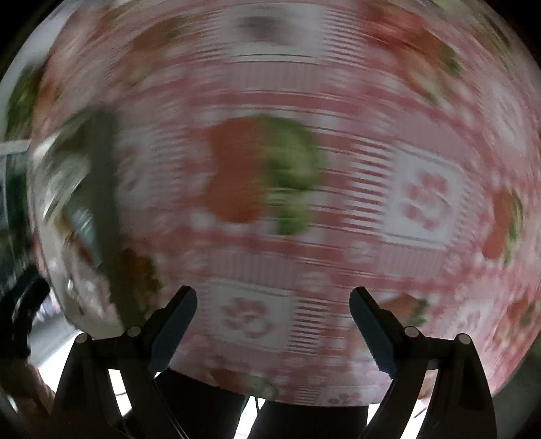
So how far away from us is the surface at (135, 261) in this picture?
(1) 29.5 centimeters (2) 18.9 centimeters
2

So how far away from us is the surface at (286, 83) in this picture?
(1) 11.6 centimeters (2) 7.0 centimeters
1

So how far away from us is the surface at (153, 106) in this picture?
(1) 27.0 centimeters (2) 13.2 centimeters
2

